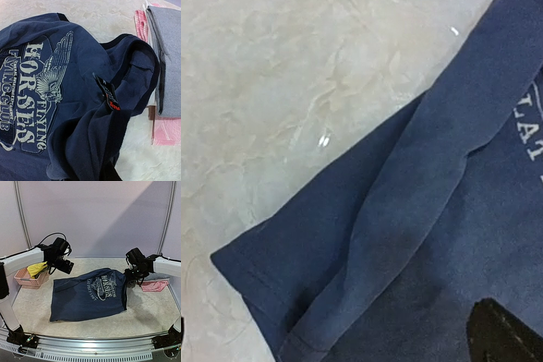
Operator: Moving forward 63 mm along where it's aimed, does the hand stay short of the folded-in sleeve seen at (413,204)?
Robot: Yep.
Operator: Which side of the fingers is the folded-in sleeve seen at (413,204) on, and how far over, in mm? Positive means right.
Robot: 61
